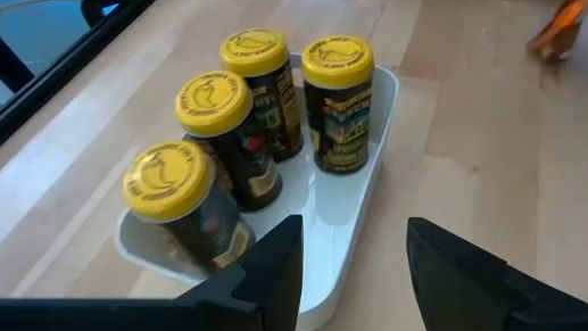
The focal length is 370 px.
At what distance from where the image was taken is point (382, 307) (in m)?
0.251

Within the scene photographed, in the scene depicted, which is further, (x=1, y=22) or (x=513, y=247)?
(x=1, y=22)

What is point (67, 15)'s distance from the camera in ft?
7.969

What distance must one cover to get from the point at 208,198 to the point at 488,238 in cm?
20.7

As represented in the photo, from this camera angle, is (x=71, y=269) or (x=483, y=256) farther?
(x=71, y=269)

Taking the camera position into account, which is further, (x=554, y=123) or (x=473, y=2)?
(x=473, y=2)

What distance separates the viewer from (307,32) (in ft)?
1.514

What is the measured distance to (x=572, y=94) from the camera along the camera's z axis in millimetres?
342

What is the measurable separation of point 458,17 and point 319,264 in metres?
0.354

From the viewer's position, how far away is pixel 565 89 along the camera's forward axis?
347mm

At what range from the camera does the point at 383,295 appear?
256 millimetres

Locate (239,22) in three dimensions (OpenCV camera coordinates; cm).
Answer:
(-7.2, -19.1, 49.5)

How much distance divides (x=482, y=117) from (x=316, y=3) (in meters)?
0.276

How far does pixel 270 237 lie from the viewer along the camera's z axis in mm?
89

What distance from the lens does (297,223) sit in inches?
3.96

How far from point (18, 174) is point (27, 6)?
2.879 meters

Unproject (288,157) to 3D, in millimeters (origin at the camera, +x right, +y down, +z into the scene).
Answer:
(-5, -7, 332)
